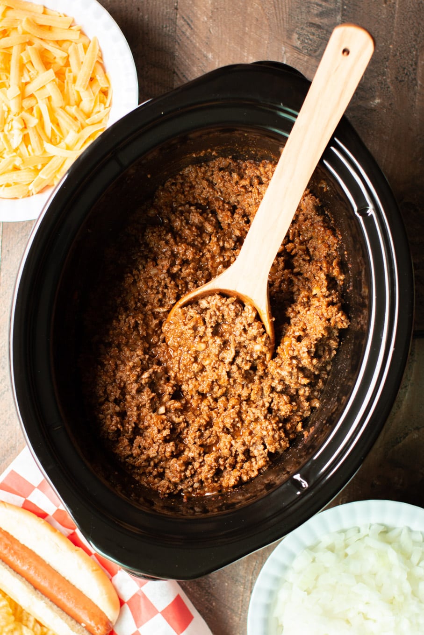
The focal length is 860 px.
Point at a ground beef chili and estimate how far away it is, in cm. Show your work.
Pixel: (211, 341)
Opposite edges: (170, 493), (252, 160)
Size in the image = √((252 − 170)² + (493 − 160)²) = 343 px
Real size ≈ 24.1 cm
Distance from the camera = focal length × real size / size in the image = 860 × 24.1 / 343 = 60.4 cm
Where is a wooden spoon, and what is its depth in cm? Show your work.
Pixel: (294, 171)
Opposite edges: (236, 296), (358, 26)
Size in the image = √((358 − 236)² + (296 − 26)²) = 296 px
Real size ≈ 18.7 cm
Distance from the camera = focal length × real size / size in the image = 860 × 18.7 / 296 = 54.3 cm
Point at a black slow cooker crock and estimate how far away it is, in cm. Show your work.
Pixel: (67, 287)
Opposite edges: (155, 576), (254, 66)
Size in the image = √((254 − 155)² + (576 − 66)²) = 520 px
Real size ≈ 33.4 cm
Distance from the camera = focal length × real size / size in the image = 860 × 33.4 / 520 = 55.2 cm
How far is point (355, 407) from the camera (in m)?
0.56
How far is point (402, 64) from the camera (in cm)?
67.2
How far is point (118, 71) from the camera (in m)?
0.65
